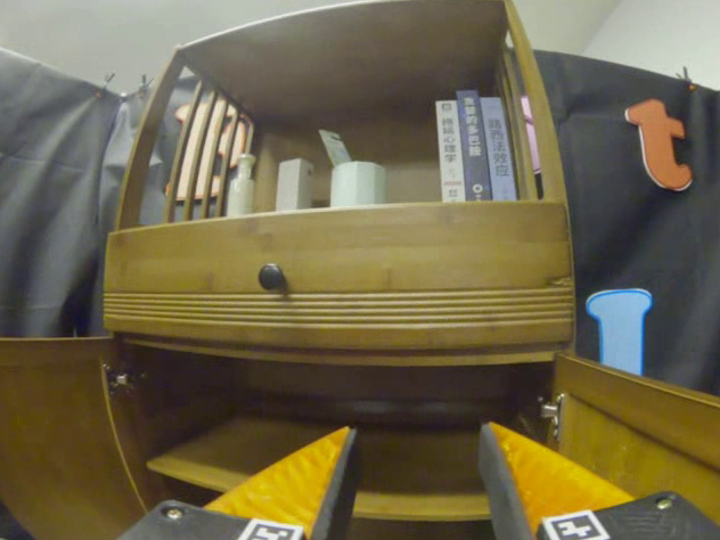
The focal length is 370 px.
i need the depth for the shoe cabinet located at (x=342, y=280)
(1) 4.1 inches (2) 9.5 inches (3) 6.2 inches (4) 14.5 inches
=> 2
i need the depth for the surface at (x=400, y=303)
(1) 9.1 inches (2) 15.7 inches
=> 1
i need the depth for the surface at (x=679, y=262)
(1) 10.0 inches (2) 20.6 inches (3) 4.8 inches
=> 2
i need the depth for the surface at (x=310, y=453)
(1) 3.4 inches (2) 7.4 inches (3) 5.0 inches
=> 3
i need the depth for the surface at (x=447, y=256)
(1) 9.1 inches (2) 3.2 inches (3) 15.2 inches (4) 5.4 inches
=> 1
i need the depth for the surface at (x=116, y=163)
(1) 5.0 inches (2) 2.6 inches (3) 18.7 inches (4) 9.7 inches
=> 3
